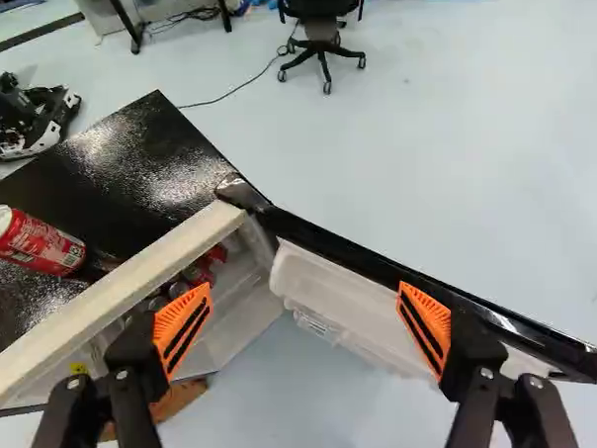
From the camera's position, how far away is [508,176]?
4.231 feet

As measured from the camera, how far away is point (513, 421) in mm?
97

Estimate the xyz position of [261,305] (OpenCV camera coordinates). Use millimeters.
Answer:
(-158, 348, 998)

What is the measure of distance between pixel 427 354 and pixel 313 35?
212.8 centimetres

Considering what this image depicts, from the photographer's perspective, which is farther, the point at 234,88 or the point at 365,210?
the point at 234,88

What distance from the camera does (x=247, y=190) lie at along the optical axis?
14.20 inches

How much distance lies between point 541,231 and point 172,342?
1.605 metres

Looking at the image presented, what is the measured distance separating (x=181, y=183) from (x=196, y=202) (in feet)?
0.168

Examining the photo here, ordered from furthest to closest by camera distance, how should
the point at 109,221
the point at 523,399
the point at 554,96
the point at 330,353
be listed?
the point at 554,96 → the point at 330,353 → the point at 109,221 → the point at 523,399

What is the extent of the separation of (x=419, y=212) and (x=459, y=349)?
125.4 cm

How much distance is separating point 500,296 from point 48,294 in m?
1.419

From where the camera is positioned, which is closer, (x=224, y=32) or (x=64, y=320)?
(x=64, y=320)

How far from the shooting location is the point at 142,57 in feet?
7.108

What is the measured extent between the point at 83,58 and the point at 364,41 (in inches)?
101.67

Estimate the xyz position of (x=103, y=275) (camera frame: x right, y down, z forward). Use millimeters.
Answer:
(-275, 73, 331)

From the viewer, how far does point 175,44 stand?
223.3 centimetres

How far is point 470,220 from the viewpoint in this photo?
1181 mm

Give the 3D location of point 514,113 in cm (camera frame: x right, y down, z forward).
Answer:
(140.0, -71.7, 151.7)

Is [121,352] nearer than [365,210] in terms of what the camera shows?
Yes

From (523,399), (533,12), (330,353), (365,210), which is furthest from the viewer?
(533,12)

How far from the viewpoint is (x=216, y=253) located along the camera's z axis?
69.8 cm

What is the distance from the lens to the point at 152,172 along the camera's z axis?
1.358 feet

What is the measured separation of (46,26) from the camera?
273.1cm
